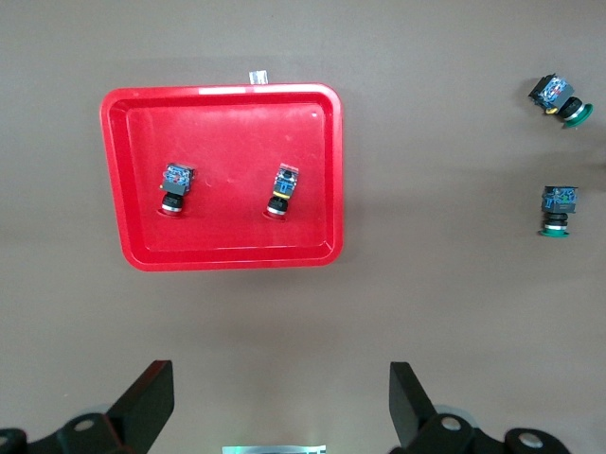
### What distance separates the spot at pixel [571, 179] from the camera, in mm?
568 mm

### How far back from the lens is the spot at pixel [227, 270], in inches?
23.2 in

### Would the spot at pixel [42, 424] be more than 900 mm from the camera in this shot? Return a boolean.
False

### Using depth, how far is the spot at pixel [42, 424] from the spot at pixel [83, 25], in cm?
67.0 cm

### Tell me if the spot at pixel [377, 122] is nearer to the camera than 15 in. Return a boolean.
False

